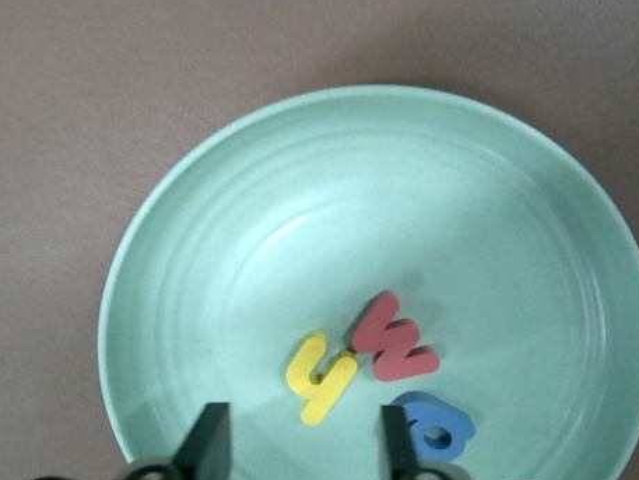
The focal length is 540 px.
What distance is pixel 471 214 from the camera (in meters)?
0.200

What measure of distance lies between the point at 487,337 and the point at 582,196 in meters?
0.066

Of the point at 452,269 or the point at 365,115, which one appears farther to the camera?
the point at 452,269

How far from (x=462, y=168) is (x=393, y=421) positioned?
94mm

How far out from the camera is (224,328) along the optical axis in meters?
0.218

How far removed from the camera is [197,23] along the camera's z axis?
198mm

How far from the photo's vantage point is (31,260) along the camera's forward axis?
0.726 feet

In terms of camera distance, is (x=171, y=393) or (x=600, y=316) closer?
(x=600, y=316)

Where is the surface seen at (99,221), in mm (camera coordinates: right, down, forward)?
(-86, -7, 216)

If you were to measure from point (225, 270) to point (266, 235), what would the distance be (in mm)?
21

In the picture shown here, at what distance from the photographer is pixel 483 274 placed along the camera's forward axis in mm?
206

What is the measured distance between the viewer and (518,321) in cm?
20.8

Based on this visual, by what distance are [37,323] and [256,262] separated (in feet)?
0.320

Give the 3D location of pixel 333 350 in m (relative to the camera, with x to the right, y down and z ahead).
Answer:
(0.006, 0.044, 0.216)

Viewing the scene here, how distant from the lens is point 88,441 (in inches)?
9.33

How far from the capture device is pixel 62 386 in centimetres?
23.2
